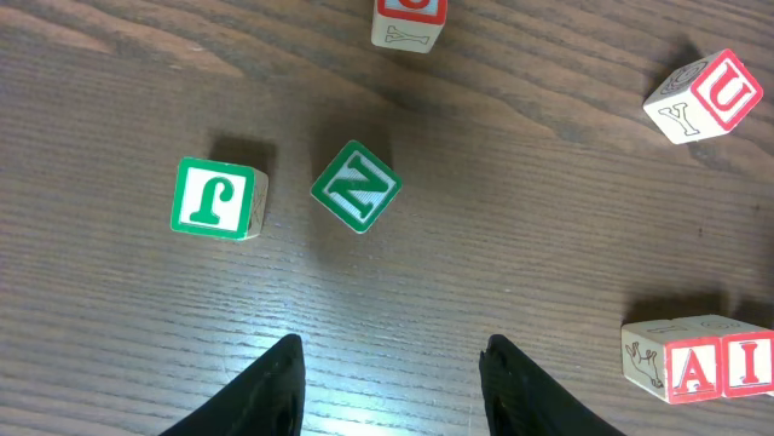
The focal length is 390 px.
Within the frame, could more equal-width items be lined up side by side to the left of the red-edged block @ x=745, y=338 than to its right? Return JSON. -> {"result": "yes"}
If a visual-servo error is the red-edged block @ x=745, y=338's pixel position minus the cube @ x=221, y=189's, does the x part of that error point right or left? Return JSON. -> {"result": "right"}
